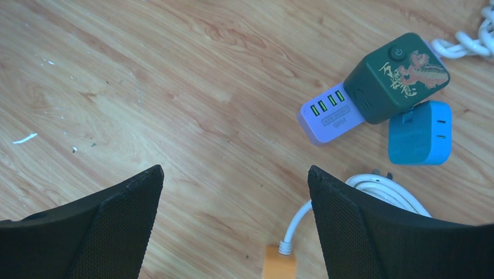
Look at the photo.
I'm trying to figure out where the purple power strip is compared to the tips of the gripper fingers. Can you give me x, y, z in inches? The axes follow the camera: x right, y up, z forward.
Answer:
(3.8, 1.7, 4.7)
